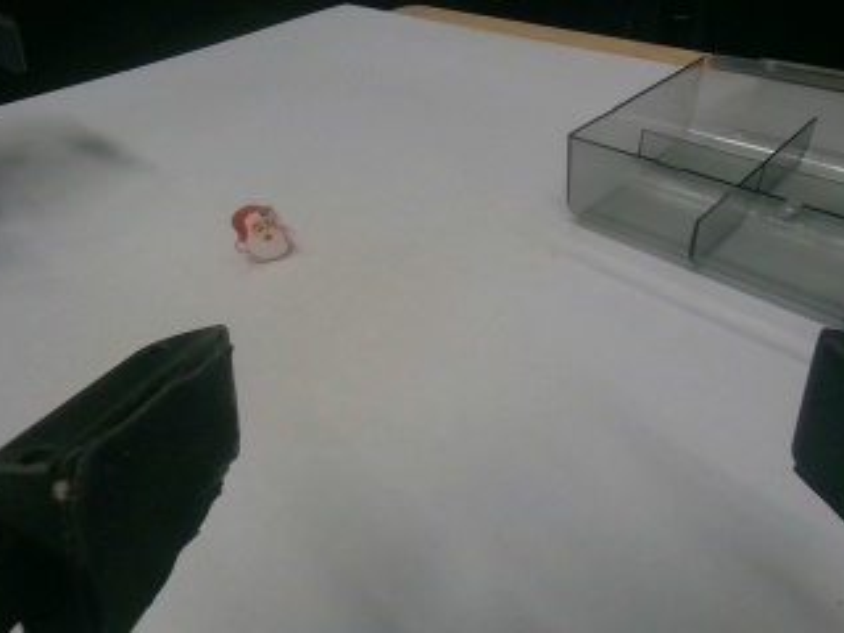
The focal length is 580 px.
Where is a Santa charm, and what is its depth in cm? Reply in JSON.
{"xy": [265, 241], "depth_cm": 26.0}
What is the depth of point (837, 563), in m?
0.144
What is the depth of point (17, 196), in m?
0.336
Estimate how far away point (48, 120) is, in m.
0.427
